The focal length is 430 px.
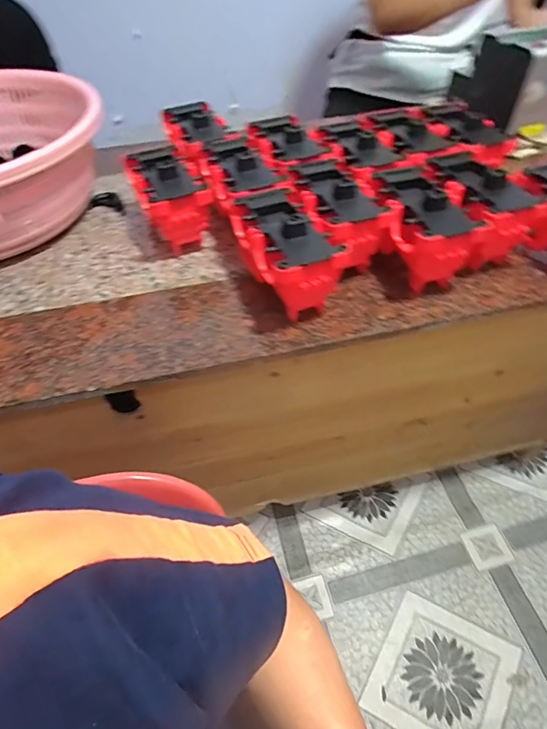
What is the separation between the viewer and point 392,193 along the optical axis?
0.500 metres

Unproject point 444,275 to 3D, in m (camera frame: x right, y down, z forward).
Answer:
(0.193, -0.101, 0.486)

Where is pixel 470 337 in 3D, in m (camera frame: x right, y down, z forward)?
(0.285, -0.039, 0.623)

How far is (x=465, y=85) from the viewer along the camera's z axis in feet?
2.519

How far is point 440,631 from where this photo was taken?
0.827 m

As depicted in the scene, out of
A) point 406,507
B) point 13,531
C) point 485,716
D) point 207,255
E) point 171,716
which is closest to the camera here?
point 13,531

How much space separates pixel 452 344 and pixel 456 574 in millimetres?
544

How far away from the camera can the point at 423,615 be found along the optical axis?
2.770 feet

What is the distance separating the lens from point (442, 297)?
1.650 ft

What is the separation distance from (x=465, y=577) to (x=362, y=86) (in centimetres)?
114.8

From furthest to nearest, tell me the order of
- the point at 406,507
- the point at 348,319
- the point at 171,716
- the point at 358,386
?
the point at 406,507
the point at 358,386
the point at 348,319
the point at 171,716

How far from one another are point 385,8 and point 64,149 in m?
0.702

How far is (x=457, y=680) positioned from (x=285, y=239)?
843 mm

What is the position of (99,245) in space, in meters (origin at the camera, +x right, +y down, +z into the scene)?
(-0.240, -0.165, 0.595)

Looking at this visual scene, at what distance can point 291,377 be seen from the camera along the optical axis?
604 mm

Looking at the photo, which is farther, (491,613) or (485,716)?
(491,613)

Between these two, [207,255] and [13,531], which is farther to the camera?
[207,255]

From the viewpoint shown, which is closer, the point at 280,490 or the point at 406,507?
the point at 280,490

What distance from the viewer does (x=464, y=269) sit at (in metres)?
0.523

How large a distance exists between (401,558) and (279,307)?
682mm

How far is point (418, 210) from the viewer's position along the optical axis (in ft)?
1.529

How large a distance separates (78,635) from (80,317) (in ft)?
1.431

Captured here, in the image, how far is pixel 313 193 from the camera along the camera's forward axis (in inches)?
19.62
